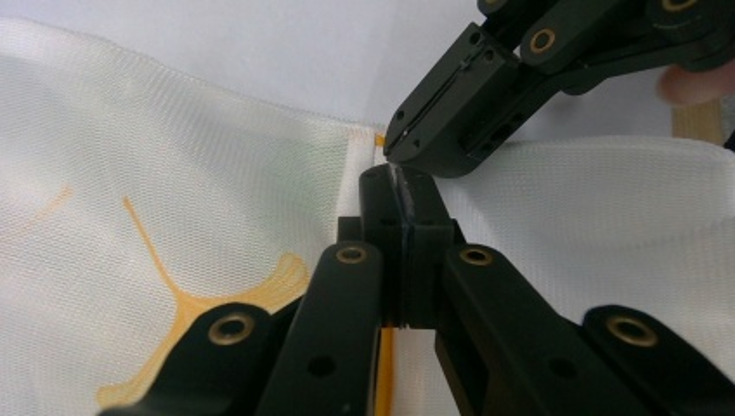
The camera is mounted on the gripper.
- Which is nearer to the camera, would you say: the spot at (205,28) or the cloth at pixel (174,174)?
- The cloth at pixel (174,174).
- The spot at (143,352) — depth?
- Approx. 10.0 cm.
- Camera-to-spot at (590,82) range?
- Approx. 7.7 cm.
- Depth reading at the spot at (70,243)?
- Approx. 11.1 cm.
- How far are the cloth at pixel (174,174) and the spot at (205,28) from each other?
- Approx. 6.1 cm.
- What's the z-distance of the spot at (642,91) from the camera?
- Approx. 12.6 cm.
- Could you estimate how far the spot at (28,389) is from the camera?
- Approx. 9.8 cm.
